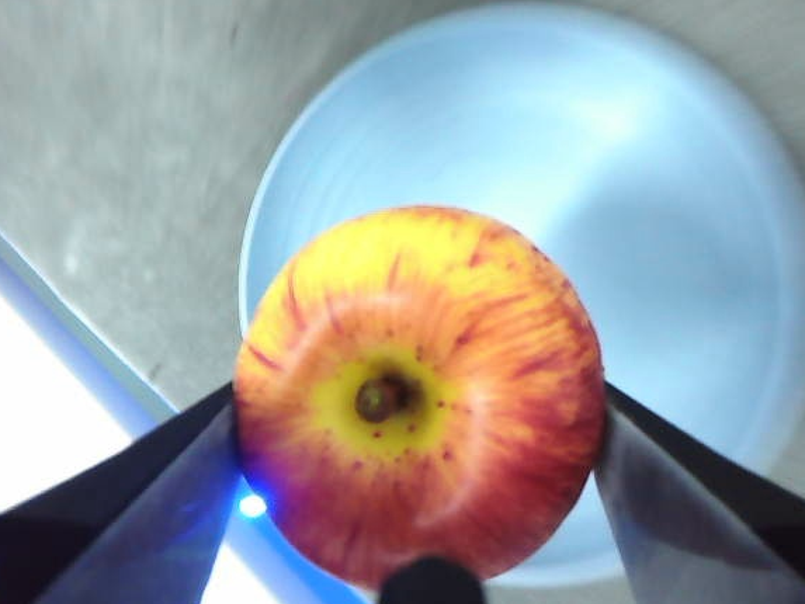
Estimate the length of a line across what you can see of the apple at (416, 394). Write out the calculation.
True size ~ 6.8 cm
Endpoints: (236, 411), (602, 378)
Apparent size = sqrt((602 - 236)**2 + (411 - 378)**2) = 367 px
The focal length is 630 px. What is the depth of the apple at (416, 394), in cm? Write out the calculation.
Distance from the camera = focal length * true size / apparent size = 630 * 6.8 / 367 = 11.7 cm
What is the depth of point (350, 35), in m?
0.27
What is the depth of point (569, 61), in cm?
22.5
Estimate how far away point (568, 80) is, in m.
0.23
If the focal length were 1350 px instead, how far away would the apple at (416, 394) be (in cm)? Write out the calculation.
Distance from the camera = focal length * true size / apparent size = 1350 * 6.8 / 367 = 25.0 cm
